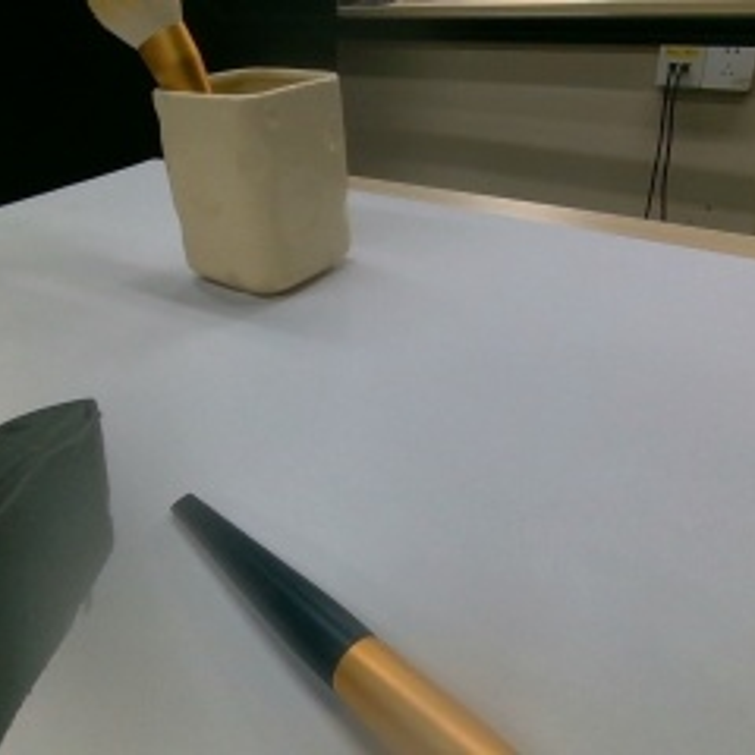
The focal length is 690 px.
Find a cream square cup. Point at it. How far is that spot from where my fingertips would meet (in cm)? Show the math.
Where the fingertips would meet: at (430, 416), depth ≈ 11.2 cm
Cream square cup: at (253, 133), depth ≈ 33.4 cm
Forward = object depth − fingertip depth = 33.4 − 11.2 = 22.2 cm
Right of the fingertips ≈ -6.9 cm
Down from the fingertips ≈ -12.5 cm
Total distance = √(forward² + right² + down²) = √(22.2² + (-6.9)² + (-12.5)²) = 26.4 cm
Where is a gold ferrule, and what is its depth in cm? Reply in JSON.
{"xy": [413, 715], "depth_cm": 15.0}
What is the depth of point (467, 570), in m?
0.207
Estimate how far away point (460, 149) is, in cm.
161.2
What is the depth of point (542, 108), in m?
1.463
